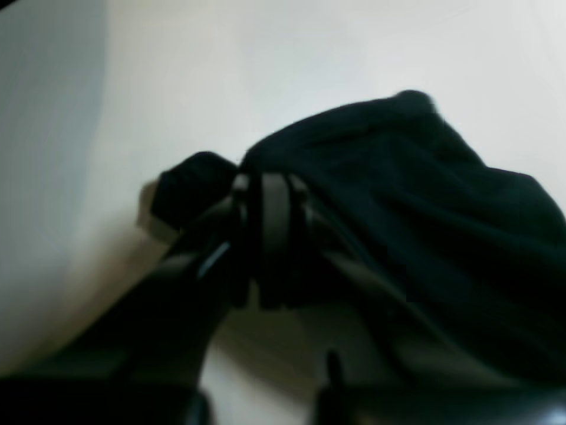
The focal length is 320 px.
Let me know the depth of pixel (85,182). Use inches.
approximately 6.4 in
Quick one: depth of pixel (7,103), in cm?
approximately 15.7 cm
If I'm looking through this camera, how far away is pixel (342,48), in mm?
approximately 241 mm
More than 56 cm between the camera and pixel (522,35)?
nope
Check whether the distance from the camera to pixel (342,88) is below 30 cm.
yep
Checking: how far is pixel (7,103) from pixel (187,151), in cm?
approximately 9.4 cm
